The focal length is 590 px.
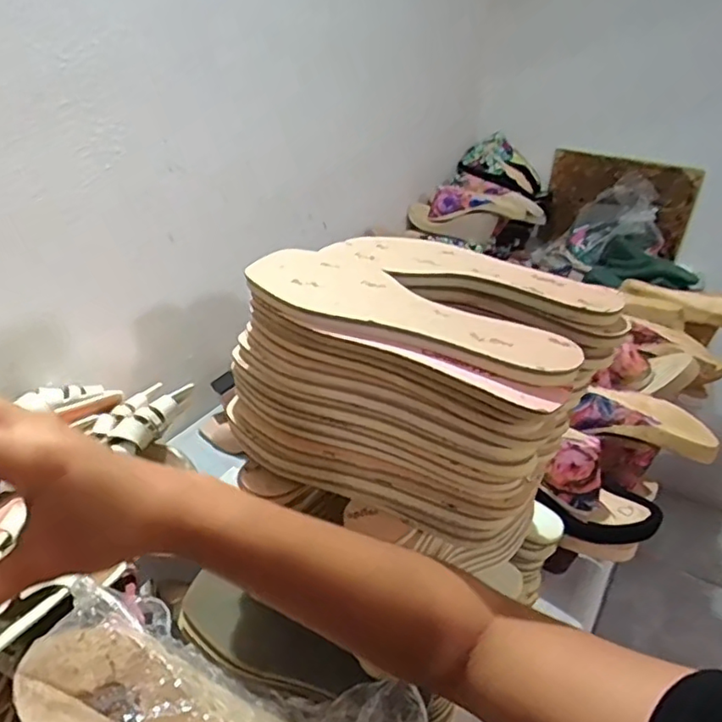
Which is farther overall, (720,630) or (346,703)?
(720,630)

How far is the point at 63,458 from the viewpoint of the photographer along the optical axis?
24.6 centimetres

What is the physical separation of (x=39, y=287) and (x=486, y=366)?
0.64 metres

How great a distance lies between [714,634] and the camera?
63.54 inches

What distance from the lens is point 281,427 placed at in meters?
0.43

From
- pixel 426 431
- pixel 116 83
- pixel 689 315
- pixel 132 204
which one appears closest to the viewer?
pixel 426 431

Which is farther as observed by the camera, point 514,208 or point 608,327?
point 514,208

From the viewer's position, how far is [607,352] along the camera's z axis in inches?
16.51

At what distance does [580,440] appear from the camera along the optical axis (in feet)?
2.48

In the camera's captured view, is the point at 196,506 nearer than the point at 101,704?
Yes

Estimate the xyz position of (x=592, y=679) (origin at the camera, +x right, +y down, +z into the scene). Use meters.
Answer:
(0.112, 0.154, 0.286)

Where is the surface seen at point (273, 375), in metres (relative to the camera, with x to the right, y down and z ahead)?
(-0.063, 0.011, 0.426)

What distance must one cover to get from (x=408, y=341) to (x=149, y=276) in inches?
25.35

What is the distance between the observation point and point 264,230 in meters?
1.08

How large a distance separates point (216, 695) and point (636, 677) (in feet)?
0.89

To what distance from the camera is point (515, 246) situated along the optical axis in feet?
5.39

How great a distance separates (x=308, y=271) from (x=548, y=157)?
1602 mm

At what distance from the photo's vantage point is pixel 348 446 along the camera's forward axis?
41.2 centimetres

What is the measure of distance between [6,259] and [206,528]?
23.00 inches

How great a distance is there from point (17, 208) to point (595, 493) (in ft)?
2.56

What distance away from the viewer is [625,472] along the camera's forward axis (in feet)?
2.47

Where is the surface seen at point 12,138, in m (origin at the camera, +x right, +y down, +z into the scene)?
(-0.398, -0.254, 0.676)

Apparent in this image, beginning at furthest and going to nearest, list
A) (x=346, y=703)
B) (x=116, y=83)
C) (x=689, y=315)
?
(x=689, y=315) > (x=116, y=83) > (x=346, y=703)
